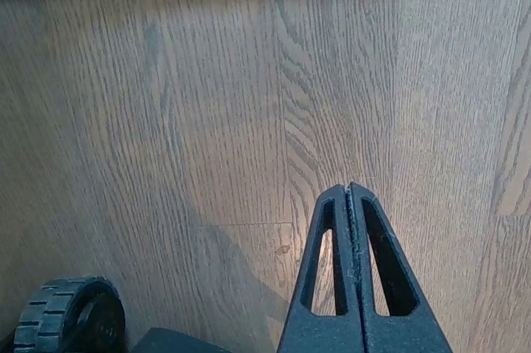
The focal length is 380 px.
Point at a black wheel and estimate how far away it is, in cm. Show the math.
Location: (71, 322)
Endpoints: (21, 314), (124, 315)
Span in pixels = √((124 − 21)² + (315 − 314)²) = 103 px
Actual span ≈ 12.2 cm
Depth = focal length × actual span / span in pixels = 380 × 12.2 / 103 = 45.0 cm
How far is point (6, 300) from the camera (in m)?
0.55
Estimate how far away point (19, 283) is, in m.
0.54
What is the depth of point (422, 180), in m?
0.45
